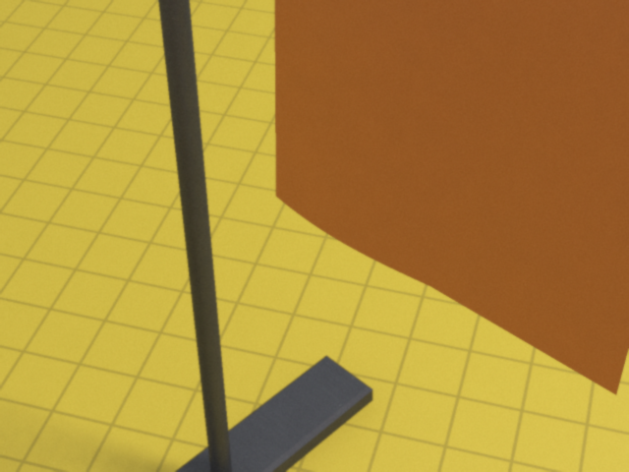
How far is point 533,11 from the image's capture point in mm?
235

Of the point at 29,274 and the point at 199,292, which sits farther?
the point at 29,274

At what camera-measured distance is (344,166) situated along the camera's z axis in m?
0.298

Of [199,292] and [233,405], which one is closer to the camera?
[199,292]

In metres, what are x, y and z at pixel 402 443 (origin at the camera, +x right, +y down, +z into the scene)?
(0.040, 0.094, 0.522)

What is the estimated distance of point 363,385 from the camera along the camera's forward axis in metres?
0.532

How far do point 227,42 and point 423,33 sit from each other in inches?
20.54

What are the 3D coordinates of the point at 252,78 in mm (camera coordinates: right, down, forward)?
(-40, -100, 735)

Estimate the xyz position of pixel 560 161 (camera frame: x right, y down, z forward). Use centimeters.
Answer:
(5.3, -1.6, 25.0)

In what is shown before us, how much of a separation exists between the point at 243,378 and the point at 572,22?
351 millimetres

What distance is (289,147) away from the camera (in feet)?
1.023

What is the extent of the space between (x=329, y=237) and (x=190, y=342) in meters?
0.103

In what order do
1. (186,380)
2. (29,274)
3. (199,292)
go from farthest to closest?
(29,274) > (186,380) > (199,292)

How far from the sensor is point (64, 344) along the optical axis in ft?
1.864

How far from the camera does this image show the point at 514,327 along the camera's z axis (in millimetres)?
287

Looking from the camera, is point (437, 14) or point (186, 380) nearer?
point (437, 14)

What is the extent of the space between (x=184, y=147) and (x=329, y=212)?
8.0 centimetres

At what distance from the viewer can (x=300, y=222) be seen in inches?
24.93

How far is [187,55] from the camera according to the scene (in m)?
0.351

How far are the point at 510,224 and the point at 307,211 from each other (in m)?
0.069

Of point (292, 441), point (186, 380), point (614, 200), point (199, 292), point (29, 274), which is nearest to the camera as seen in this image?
point (614, 200)

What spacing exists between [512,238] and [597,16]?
0.065 meters

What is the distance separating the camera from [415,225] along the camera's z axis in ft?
0.959
